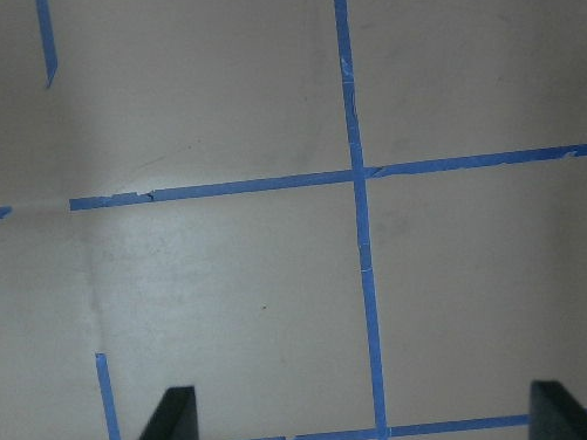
[request] Where along the depth axis is point column 176, row 56, counting from the camera in centimetres? Roughly is fine. Answer in JSON.
[reply] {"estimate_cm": 45}
[request] What's the camera depth reading for point column 456, row 431 in centimetres? Roughly is fine. Answer in JSON.
[reply] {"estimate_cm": 50}
[request] What is the true 3D distance from point column 113, row 421 to point column 176, row 56 in centimetres? Roughly is fine. Answer in JSON.
[reply] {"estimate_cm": 34}
[request] Quick check: how far is point column 456, row 431 from point column 381, row 115 in centimetres? Roughly is fine. Answer in JSON.
[reply] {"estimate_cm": 29}
[request] Estimate the distance from the camera to point column 314, row 273. Measure in centimetres. Roughly is fine. Answer in JSON.
[reply] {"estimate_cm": 48}
[request] Camera distance of point column 211, row 64 in centimetres? Roughly is fine. Answer in JSON.
[reply] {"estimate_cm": 45}
[request] Guess how far point column 113, row 421 is from the lens. Measure in centimetres. Roughly is fine. Answer in JSON.
[reply] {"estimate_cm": 52}
[request] is point column 381, row 115 closer than 26 cm to the camera
Answer in JSON.
[reply] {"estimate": false}
